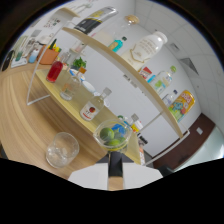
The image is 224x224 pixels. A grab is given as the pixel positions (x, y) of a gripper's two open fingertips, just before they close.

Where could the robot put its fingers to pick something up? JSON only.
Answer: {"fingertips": [[49, 136], [77, 160]]}

